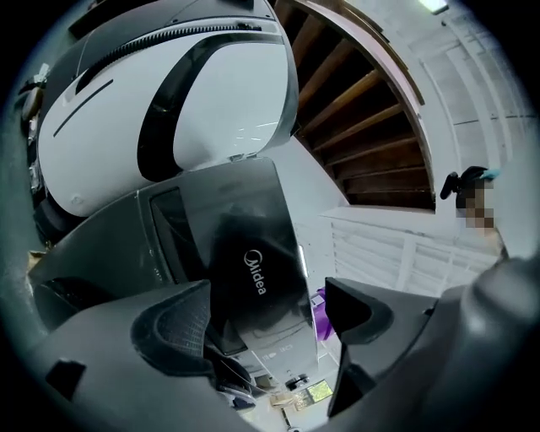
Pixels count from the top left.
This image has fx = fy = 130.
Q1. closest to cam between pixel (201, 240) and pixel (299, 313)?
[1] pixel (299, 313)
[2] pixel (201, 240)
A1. 2

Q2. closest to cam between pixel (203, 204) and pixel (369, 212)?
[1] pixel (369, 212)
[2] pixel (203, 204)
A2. 2

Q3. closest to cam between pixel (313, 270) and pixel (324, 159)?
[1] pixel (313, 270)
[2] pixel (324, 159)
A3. 2

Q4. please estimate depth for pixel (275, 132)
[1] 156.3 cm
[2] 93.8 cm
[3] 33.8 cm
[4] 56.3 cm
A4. 3

